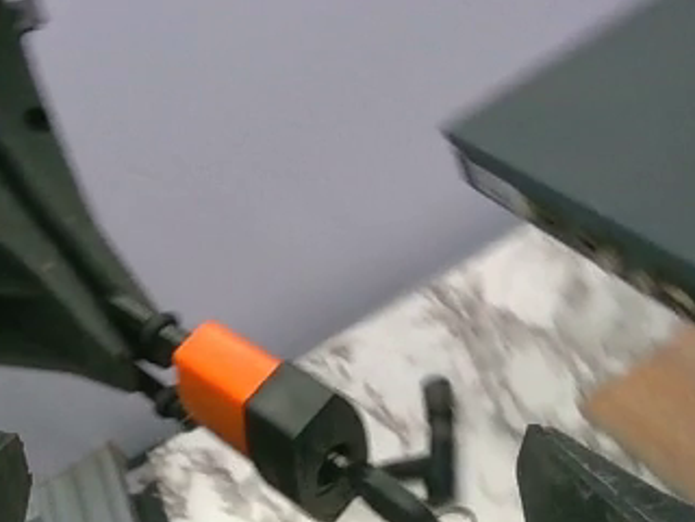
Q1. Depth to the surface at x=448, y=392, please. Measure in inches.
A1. 29.9

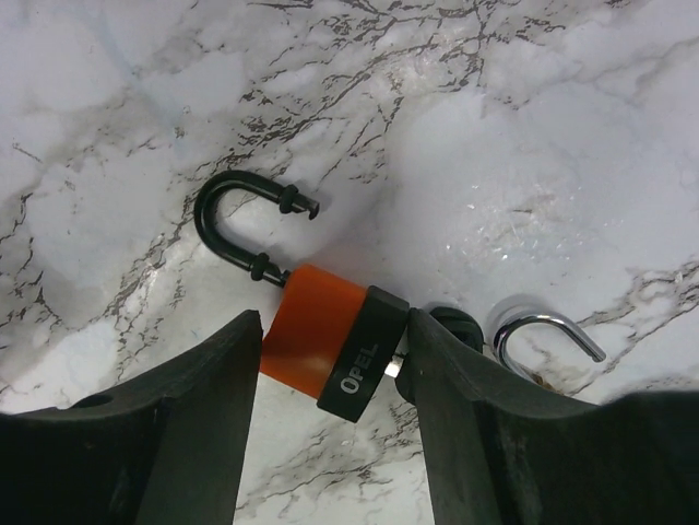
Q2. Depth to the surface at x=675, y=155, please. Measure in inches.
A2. 5.6

